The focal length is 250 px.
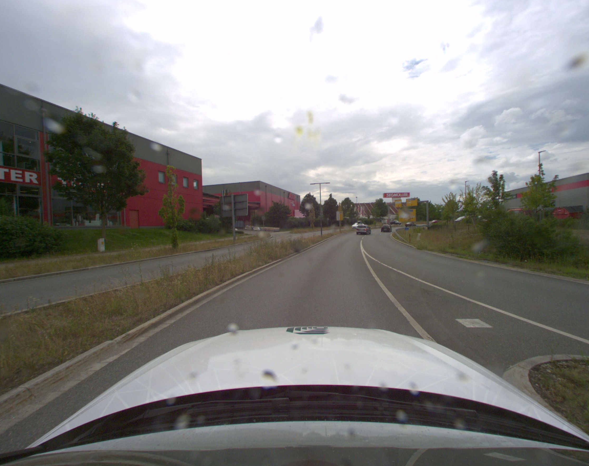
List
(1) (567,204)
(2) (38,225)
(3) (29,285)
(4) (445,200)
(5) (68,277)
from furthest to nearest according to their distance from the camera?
(1) (567,204) > (4) (445,200) > (2) (38,225) > (5) (68,277) > (3) (29,285)

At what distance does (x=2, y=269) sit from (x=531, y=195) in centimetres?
3018

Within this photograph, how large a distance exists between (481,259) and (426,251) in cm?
403

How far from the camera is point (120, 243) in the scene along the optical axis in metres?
21.9

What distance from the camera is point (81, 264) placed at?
11.4m

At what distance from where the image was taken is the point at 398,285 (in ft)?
23.3

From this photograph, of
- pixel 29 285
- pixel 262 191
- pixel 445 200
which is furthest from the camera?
pixel 262 191

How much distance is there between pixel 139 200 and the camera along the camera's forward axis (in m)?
30.8

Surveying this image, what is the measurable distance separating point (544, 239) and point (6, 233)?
2780cm

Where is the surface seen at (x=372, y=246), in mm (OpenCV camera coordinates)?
(6904, 1184, 22184)

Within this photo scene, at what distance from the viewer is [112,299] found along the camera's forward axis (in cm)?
583

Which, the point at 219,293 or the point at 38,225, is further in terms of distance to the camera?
the point at 38,225

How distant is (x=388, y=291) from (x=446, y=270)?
5230 mm

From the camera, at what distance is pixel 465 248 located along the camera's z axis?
19.7 metres

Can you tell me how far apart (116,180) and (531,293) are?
2386 centimetres

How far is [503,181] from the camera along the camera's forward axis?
27249mm

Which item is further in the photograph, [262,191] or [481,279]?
[262,191]

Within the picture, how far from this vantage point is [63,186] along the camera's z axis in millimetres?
19523

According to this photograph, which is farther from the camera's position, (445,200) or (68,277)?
(445,200)

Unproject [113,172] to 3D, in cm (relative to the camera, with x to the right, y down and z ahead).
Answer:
(-1314, -433, 1899)

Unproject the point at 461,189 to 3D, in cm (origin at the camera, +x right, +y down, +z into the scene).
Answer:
(1776, -453, 2622)

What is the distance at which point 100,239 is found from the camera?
2175 cm

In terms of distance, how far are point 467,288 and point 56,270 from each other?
14.3m
